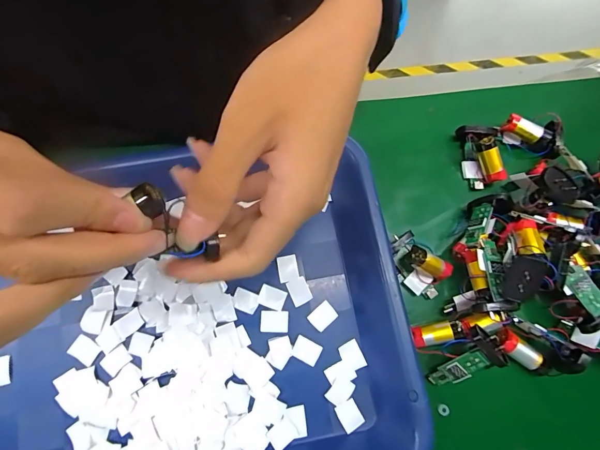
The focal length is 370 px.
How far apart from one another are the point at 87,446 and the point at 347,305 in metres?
0.204

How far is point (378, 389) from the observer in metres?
0.261

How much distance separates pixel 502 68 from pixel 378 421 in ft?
4.370

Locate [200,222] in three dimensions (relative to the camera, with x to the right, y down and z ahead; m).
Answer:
(-0.045, -0.001, 0.165)

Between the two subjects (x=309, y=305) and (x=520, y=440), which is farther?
(x=520, y=440)

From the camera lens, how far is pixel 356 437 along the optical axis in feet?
0.856

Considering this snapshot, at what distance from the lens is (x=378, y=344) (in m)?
0.263

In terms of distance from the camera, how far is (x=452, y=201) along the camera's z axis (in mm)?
310

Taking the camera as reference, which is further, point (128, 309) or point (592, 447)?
point (592, 447)

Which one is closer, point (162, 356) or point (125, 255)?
point (125, 255)

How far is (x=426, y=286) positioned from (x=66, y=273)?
238 millimetres

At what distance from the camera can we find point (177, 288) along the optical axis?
0.904 ft

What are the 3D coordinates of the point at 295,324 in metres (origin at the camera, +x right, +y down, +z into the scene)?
(-0.003, 0.074, 0.275)

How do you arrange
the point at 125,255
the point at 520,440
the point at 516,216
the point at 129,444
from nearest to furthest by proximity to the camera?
the point at 125,255 < the point at 129,444 < the point at 516,216 < the point at 520,440

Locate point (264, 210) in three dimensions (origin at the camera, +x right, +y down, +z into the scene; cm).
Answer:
(-1.7, -0.7, 17.3)

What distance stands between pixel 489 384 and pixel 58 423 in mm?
459

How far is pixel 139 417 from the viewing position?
0.836 ft

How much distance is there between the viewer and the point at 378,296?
0.865 ft

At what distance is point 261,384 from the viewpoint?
0.264m

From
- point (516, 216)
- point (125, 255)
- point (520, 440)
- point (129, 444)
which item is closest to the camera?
point (125, 255)

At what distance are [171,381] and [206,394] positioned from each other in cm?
2.6

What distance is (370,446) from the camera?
25.6 cm

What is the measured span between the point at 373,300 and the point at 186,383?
0.145m
